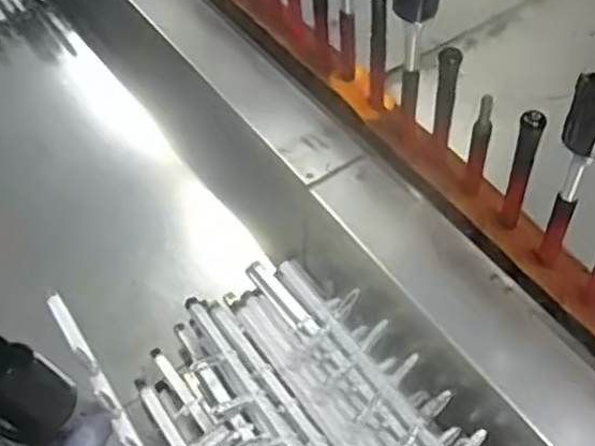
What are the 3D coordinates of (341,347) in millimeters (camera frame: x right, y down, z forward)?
(45, 127, 719)

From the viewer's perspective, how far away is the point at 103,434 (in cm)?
45.8

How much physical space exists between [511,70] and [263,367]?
0.463 meters

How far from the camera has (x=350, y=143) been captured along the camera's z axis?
30.57 inches

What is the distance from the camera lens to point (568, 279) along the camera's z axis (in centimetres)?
61.1

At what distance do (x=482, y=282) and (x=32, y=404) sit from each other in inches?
16.50

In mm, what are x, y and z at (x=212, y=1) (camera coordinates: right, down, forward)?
(-117, -306, 972)

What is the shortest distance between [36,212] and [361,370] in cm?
55.8

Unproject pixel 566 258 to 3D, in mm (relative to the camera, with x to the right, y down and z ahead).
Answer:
(238, 32, 616)

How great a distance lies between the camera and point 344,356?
2.341 ft

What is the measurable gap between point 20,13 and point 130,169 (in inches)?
15.36

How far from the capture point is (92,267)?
955mm

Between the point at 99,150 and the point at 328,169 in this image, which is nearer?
the point at 328,169

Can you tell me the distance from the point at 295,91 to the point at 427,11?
0.285 metres

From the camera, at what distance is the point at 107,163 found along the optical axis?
105.7 cm

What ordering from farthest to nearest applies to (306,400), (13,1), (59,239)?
(13,1), (59,239), (306,400)

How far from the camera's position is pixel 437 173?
27.34 inches

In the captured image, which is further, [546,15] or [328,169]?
[546,15]

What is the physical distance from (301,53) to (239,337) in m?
0.338

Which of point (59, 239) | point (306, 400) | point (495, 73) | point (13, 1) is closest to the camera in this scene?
point (306, 400)

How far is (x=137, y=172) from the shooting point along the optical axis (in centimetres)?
103.6

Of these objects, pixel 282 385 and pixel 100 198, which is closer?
pixel 282 385

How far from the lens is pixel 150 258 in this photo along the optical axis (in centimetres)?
96.3
